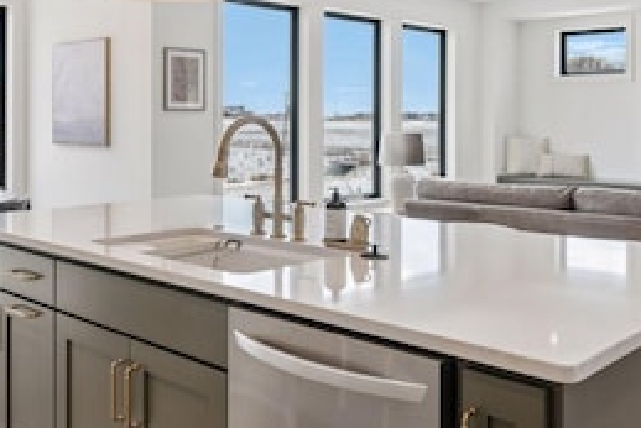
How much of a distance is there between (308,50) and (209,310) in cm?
512

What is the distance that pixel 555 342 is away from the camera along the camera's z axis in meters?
1.39

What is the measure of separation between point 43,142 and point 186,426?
17.0 ft

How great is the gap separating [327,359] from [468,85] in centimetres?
743

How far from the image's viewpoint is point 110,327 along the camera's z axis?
87.1 inches

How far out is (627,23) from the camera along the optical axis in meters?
7.95

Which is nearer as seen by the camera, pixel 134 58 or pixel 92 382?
pixel 92 382

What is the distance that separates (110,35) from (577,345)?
5.26 meters

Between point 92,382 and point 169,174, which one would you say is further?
point 169,174

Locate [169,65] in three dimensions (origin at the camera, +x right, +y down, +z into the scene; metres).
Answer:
(-1.12, -1.12, 5.77)

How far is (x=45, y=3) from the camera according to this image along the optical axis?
6.45 meters

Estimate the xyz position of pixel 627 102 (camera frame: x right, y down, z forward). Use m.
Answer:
(3.21, -1.18, 8.10)

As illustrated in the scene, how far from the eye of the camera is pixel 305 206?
256 cm

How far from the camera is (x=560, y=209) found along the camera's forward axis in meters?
4.25

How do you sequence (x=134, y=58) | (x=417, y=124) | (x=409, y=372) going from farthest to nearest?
(x=417, y=124)
(x=134, y=58)
(x=409, y=372)

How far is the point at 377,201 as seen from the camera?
7.91 metres

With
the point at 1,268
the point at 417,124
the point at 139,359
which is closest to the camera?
the point at 139,359

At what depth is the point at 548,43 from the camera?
28.6 feet

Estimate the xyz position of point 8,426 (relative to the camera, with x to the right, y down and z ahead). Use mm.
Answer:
(-1031, 690, 2724)

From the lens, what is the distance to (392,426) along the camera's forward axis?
5.00 feet

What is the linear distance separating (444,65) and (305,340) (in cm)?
731

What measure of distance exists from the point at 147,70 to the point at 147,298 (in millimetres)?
3929
